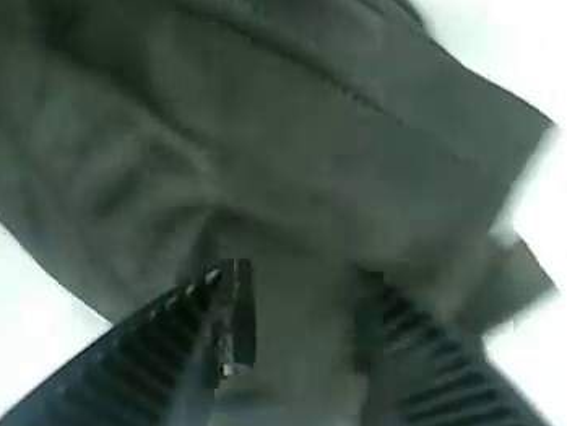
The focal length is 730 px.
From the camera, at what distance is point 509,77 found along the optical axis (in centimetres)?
17.7

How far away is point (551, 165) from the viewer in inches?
7.24

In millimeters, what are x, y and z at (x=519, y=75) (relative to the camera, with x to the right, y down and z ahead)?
(58, -34, 177)

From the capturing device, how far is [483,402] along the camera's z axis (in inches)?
3.78

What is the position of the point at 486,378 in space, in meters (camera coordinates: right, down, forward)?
(0.028, 0.023, 0.102)

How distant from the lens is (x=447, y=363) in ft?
0.35

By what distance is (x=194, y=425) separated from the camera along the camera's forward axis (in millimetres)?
109

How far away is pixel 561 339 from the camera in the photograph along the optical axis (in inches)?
7.72

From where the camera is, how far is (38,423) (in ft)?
0.30

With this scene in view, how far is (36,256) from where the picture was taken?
167 mm

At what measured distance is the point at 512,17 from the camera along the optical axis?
0.569 ft
